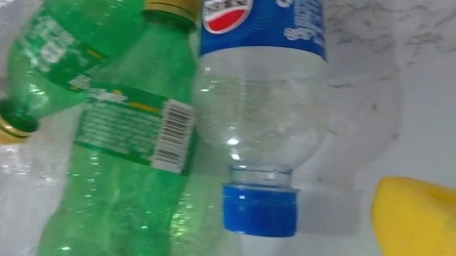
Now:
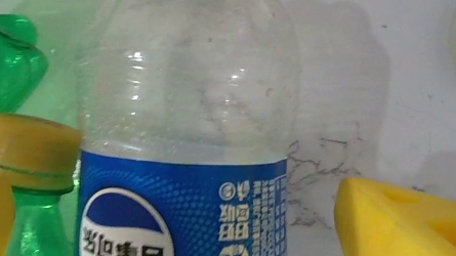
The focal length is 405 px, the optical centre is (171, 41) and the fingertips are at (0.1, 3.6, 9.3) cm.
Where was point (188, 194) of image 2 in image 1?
out of view
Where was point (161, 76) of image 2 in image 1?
out of view
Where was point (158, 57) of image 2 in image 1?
out of view
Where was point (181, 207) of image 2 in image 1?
out of view
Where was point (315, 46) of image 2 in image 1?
out of view
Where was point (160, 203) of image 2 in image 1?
out of view
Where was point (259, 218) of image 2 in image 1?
out of view
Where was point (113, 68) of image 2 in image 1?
out of view
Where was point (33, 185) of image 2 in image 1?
[177, 12]
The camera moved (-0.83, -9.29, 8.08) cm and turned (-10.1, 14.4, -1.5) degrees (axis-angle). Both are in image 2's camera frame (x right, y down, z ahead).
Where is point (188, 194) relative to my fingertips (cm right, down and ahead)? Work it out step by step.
Match in image 1: out of view, so can't triangulate
Estimated depth ≈ 8.6 cm
Right of the camera = (x − centre x) × depth / focal length = (188 − 171) × 8.6 / 405 = 0.4 cm
Down from the camera = (y − centre y) × depth / focal length = (194 − 41) × 8.6 / 405 = 3.2 cm
From the fingertips = (right, down, depth) − fingertips = (0.4, 3.2, 8.6) − (0.1, 3.6, 9.3) = (0.3, -0.4, -0.7) cm
Would the fingertips close on that exact spot? yes
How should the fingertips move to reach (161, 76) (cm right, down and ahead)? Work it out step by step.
Match in image 1: out of view, so can't triangulate
Estimated depth ≈ 9.4 cm
Right of the camera = (x − centre x) × depth / focal length = (161 − 171) × 9.4 / 405 = -0.2 cm
Down from the camera = (y − centre y) × depth / focal length = (76 − 41) × 9.4 / 405 = 0.8 cm
From the fingertips = (right, down, depth) − fingertips = (-0.2, 0.8, 9.4) − (0.1, 3.6, 9.3) = (-0.3, -2.8, 0.1) cm
Would the fingertips close on that exact spot? no
